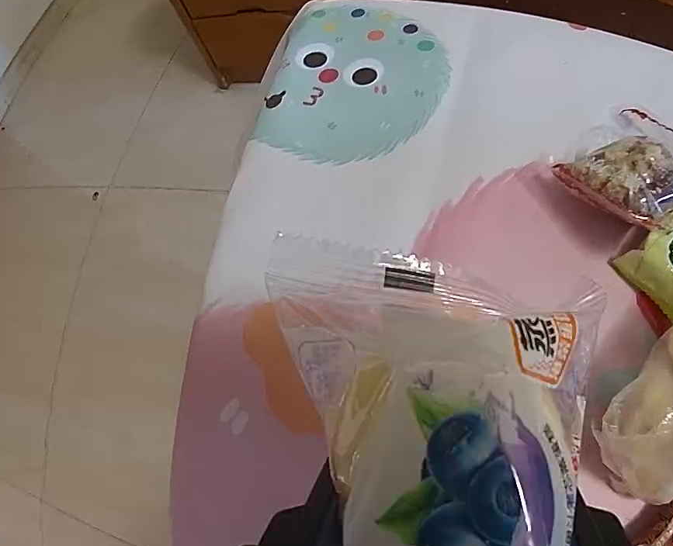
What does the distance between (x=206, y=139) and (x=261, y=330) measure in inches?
38.29

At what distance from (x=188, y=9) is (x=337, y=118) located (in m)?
0.835

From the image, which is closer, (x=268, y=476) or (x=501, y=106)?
(x=268, y=476)

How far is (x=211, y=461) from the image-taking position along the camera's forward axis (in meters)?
0.193

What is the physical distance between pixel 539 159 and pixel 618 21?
0.802 metres

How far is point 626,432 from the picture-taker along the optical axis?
0.132 meters

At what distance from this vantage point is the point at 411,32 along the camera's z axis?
24.6cm

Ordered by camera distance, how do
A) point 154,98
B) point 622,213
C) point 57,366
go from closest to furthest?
point 622,213 → point 57,366 → point 154,98

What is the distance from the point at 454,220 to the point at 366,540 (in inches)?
6.23

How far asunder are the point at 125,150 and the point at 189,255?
0.402 m

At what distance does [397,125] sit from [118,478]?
0.948m

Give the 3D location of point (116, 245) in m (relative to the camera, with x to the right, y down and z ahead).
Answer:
(-0.518, -0.080, 1.038)

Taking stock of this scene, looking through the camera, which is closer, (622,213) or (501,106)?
(622,213)

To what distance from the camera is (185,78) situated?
116.3 centimetres

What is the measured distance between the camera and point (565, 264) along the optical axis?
188 millimetres

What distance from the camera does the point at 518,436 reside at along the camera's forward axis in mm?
68

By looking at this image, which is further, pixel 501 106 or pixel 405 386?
pixel 501 106

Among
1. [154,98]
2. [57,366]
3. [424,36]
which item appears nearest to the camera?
[424,36]

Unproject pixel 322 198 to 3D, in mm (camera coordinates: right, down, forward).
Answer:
(-7, -35, 220)

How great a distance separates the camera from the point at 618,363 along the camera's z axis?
0.170 metres

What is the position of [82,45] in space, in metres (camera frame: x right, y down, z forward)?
(-0.927, -0.821, 1.374)

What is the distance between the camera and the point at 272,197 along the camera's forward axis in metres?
0.226

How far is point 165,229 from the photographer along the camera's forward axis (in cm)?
101.6
